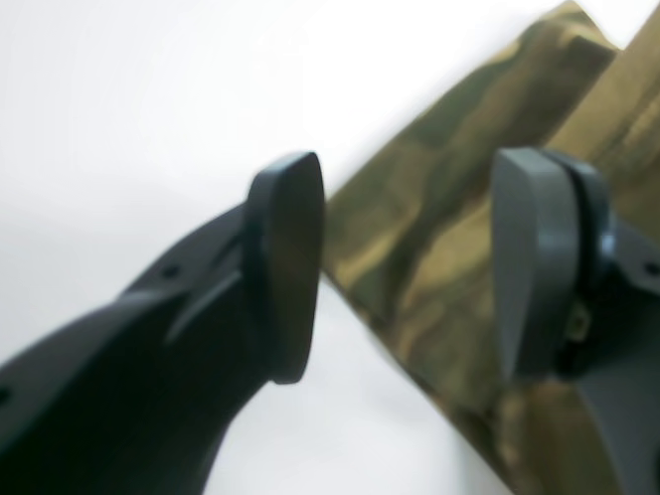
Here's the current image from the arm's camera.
For this image, determine the depth of the spot at (506, 119). In inches, please.

8.2 inches.

For this image, determine the depth of the spot at (428, 130). In inches, please.

8.7 inches.

For this image, determine the depth of the spot at (386, 100). In inches, please.

9.2 inches.

For this image, determine the depth of the spot at (519, 479). In inches, please.

7.3 inches.

For this image, determine the depth of the spot at (366, 269). In inches, please.

8.7 inches.

For this image, determine the depth of the spot at (358, 295). In inches, please.

8.7 inches.

please estimate depth for the spot at (202, 52)
In inches, please.

10.5 inches.

